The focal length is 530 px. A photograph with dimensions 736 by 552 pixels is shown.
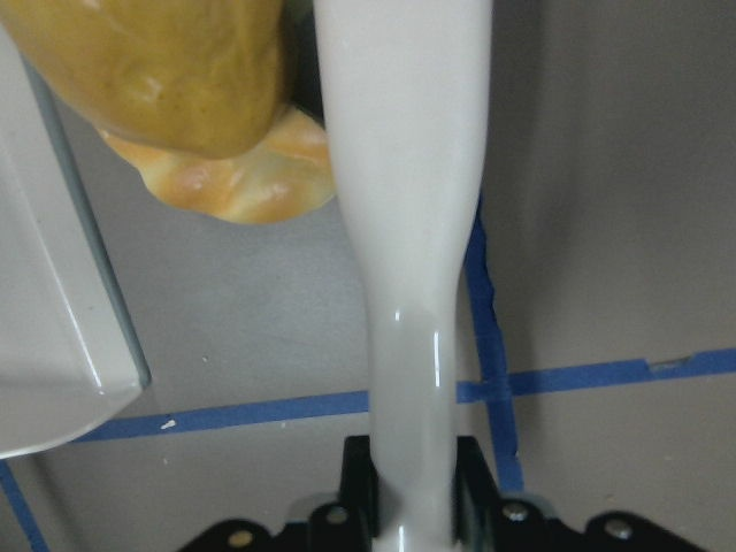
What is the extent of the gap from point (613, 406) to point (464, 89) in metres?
0.14

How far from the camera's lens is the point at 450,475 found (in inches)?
5.32

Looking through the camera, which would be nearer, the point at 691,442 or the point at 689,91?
the point at 689,91

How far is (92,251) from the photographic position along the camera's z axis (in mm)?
210

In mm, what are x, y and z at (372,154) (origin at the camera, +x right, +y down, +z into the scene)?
(1, -28, 121)

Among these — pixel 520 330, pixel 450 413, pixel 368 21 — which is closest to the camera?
pixel 368 21

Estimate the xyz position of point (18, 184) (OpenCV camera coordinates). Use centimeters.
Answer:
(-13.4, -3.6, 20.2)

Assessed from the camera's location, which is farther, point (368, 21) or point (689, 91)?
point (689, 91)

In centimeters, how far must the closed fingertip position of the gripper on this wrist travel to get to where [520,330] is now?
6.9

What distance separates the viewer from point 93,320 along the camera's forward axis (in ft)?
0.71

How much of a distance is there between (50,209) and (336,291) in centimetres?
11.5

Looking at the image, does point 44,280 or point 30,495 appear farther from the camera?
point 30,495

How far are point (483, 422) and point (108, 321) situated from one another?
15.7 centimetres

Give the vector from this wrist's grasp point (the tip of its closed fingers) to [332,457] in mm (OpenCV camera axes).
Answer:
(-28, 19, 67)

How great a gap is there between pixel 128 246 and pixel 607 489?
214 mm

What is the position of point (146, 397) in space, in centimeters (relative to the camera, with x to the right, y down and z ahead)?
(-9.7, 5.2, 23.1)

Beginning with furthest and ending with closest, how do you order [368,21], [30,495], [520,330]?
1. [30,495]
2. [520,330]
3. [368,21]

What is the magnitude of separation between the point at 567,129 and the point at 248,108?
0.10m

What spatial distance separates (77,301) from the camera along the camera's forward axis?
216mm

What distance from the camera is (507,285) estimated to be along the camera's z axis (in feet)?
0.63

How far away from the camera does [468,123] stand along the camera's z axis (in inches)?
4.76

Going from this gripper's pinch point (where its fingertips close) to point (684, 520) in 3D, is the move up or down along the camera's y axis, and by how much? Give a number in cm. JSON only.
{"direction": "down", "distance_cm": 4.0}

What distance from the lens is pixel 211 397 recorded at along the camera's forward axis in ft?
0.74

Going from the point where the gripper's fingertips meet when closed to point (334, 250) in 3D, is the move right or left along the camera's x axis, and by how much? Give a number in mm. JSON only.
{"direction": "left", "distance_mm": 25}

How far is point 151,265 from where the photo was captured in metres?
0.21

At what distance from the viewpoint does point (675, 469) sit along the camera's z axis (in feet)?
0.68

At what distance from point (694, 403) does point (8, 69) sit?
0.28 m
